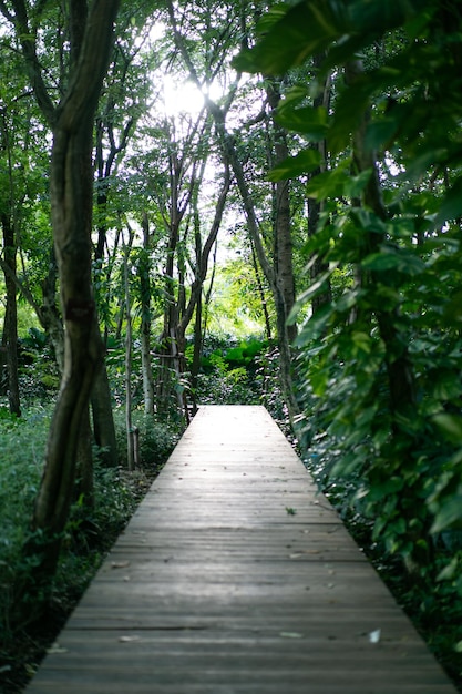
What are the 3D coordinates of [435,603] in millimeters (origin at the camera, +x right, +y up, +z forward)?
(984, -1231, 3146)

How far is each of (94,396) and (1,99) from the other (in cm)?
435

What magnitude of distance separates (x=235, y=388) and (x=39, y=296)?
415 cm

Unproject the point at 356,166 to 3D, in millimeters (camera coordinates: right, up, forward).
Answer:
(546, 785, 2857)

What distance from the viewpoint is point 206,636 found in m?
2.13

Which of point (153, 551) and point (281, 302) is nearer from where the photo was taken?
point (153, 551)

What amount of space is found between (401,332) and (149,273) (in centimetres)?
510

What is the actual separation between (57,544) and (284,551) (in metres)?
1.03

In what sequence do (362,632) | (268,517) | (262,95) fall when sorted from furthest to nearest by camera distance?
(262,95) > (268,517) > (362,632)

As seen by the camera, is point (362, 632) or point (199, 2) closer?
point (362, 632)

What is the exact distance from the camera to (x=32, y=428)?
241 inches

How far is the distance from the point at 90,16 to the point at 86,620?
8.14 feet

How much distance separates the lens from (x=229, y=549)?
10.1ft

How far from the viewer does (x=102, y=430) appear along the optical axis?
562 centimetres

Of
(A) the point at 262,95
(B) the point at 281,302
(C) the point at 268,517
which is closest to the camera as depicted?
(C) the point at 268,517

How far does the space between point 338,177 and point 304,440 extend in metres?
2.16

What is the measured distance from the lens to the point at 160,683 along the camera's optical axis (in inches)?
72.2

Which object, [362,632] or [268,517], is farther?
[268,517]

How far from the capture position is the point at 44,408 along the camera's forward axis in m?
8.62

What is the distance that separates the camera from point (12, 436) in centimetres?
543

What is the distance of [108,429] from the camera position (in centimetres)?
564

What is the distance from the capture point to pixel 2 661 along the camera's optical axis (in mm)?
2738

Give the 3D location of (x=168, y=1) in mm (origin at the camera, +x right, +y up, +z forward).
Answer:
(-653, 3635, 6906)
